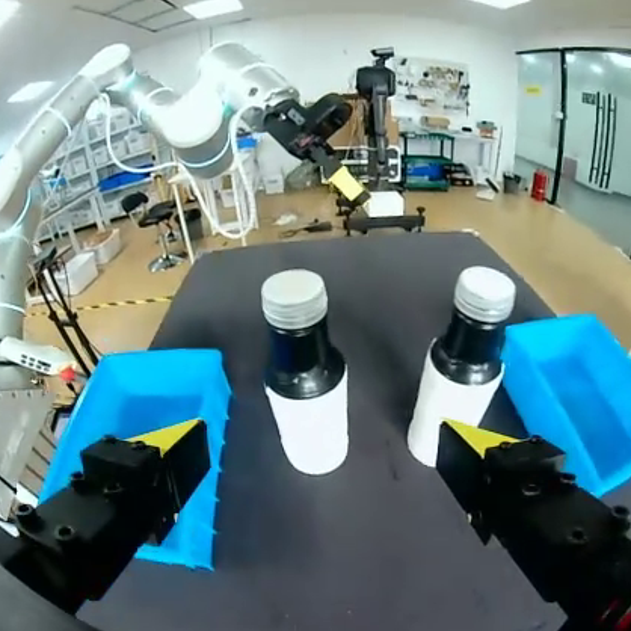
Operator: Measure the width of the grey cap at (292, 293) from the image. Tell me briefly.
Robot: Measured across, the grey cap at (292, 293) comes to 1.4 inches.
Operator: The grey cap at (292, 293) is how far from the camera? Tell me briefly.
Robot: Measured from the camera, the grey cap at (292, 293) is 7.2 inches away.
